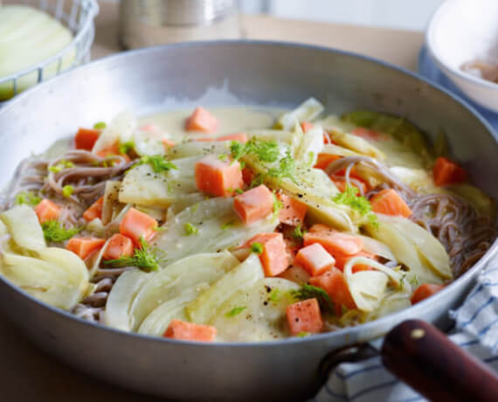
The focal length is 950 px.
The sweet potato cube near (x=217, y=176) has a depth from the camera of 53.9 cm.
Looking at the spot at (x=8, y=141) and the green herb garnish near (x=139, y=259), the one further back is the spot at (x=8, y=141).
The orange diced vegetable near (x=335, y=242) has a depth from the camera of 52.5 cm.
